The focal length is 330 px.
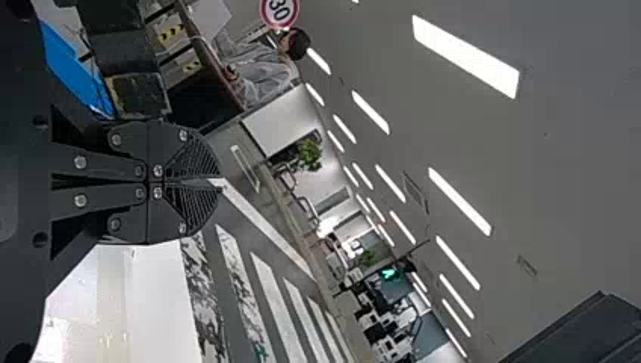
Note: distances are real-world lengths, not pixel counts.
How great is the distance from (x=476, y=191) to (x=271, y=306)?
8.956 feet

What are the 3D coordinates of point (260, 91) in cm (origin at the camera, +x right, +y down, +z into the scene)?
(-51.6, -70.6, 261.5)

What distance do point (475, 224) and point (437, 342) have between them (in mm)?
6042

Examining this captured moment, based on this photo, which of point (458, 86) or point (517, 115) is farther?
point (458, 86)

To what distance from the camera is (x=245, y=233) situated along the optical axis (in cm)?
417.2

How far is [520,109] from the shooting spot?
2549 millimetres

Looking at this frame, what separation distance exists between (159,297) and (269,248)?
14.680 feet

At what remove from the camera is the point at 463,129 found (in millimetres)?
3468

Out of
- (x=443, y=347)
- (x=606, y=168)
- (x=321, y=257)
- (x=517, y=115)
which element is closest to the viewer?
(x=606, y=168)

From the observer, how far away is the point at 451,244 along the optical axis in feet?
19.647

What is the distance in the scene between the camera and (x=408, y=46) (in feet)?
11.661

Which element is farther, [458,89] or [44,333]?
[458,89]

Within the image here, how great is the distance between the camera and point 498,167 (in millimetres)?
3261

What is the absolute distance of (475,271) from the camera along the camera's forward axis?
18.289 ft

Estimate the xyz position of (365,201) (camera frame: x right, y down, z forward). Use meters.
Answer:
(1.012, 0.563, 8.436)

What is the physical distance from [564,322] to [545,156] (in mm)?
1625

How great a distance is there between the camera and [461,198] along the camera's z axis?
4.382m

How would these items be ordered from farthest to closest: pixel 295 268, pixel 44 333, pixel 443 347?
pixel 443 347
pixel 295 268
pixel 44 333

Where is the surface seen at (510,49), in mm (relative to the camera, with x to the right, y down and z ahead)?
(1318, -935, 2325)

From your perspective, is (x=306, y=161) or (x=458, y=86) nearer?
(x=458, y=86)

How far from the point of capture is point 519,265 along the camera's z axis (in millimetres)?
3998

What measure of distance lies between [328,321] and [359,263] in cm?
247.8

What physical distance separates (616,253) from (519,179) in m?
0.901
